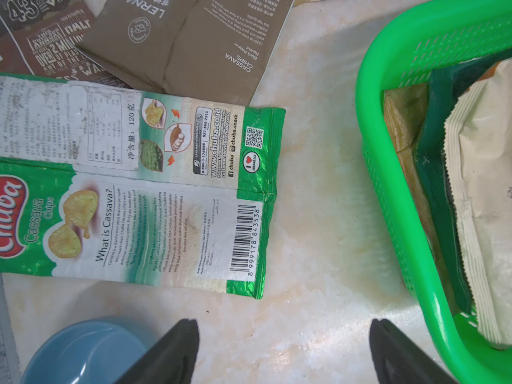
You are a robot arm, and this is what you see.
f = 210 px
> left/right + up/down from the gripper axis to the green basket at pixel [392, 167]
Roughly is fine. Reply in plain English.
Go 0.07 m to the right and 0.04 m up.
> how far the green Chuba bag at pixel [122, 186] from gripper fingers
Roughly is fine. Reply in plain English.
approx 0.21 m
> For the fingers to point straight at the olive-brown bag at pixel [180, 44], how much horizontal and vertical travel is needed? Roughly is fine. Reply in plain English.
Just 0.10 m to the left and 0.12 m up.
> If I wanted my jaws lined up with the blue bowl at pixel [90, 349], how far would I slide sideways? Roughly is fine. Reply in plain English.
Close to 0.18 m to the left.
